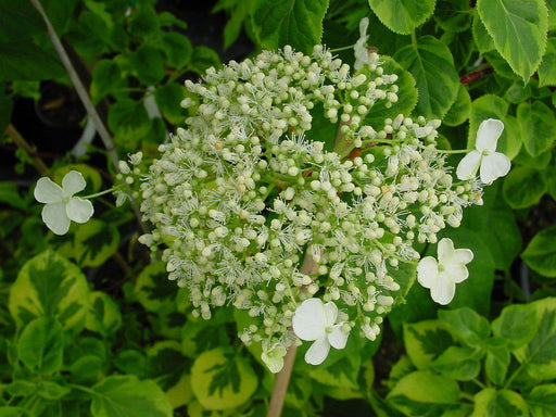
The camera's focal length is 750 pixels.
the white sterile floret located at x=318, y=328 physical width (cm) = 3
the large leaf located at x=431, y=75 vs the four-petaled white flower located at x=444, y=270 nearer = four-petaled white flower
